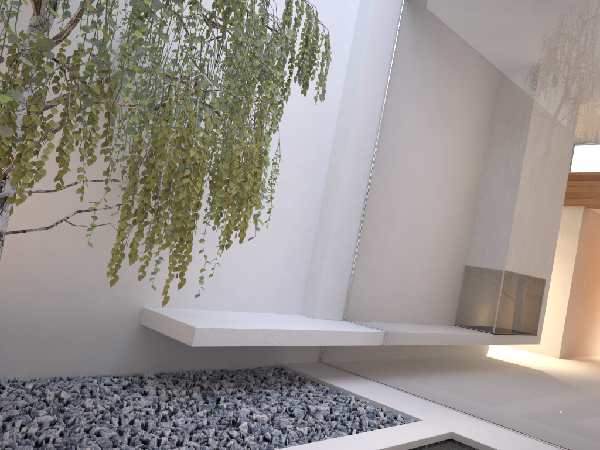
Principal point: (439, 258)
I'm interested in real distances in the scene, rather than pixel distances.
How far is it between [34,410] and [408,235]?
235 cm

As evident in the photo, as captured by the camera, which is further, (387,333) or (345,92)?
(345,92)

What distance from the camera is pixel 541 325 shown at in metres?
2.97

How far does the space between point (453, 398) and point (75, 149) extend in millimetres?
2658

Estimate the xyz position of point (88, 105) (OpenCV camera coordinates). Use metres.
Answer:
(-1.12, -0.48, 1.56)

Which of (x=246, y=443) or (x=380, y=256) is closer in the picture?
(x=246, y=443)

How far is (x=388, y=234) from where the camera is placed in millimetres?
3871

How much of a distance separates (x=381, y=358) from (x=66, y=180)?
225 cm

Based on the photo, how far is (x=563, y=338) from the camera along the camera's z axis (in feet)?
9.44

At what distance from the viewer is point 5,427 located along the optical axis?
1996mm

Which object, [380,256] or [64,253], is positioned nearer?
[64,253]

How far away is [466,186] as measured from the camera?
3.47 meters

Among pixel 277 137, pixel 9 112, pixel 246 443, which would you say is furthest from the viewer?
pixel 277 137

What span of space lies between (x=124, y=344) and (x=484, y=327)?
2.20 m

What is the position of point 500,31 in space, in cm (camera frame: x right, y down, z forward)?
(40, -160, 349)

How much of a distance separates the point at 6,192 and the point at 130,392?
119 centimetres

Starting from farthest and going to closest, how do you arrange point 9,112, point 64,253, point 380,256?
point 380,256, point 64,253, point 9,112

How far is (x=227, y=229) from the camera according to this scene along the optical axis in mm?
1659

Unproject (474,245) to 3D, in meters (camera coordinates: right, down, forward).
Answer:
(0.24, -0.09, 3.36)

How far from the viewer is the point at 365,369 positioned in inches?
150

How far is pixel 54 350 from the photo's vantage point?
269 centimetres

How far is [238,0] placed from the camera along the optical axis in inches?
76.0

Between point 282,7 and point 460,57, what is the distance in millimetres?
1323
